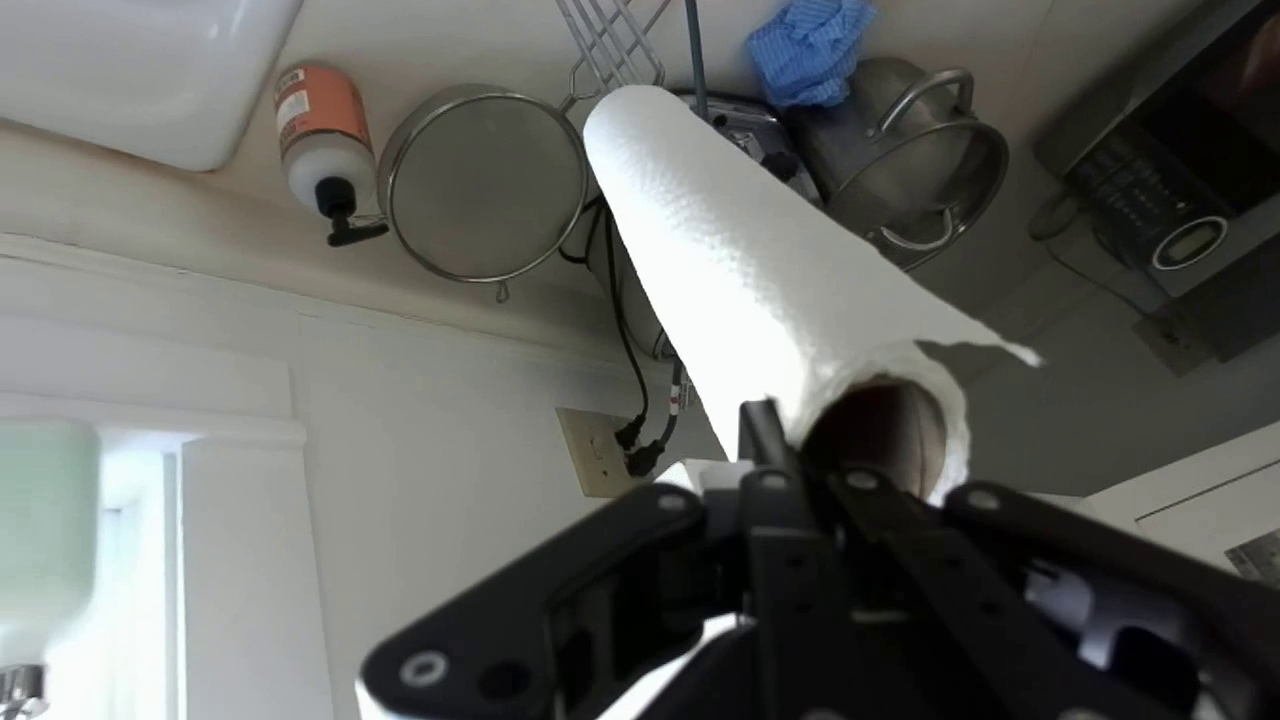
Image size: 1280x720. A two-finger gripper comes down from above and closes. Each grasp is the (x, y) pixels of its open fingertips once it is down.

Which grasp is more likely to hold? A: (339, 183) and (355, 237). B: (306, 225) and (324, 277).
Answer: A

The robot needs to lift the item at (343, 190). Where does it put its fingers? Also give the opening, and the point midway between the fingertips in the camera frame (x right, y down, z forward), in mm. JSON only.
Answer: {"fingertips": [[288, 219], [411, 212]], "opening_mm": 87, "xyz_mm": [-220, -112, 550]}

